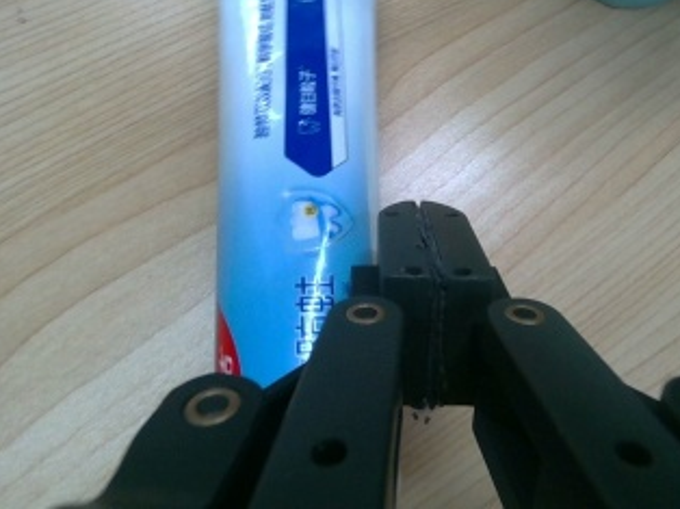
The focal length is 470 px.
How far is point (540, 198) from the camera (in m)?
0.146
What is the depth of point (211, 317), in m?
0.125
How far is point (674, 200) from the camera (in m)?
0.152
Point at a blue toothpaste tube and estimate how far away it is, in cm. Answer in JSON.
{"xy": [297, 35], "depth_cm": 12.2}
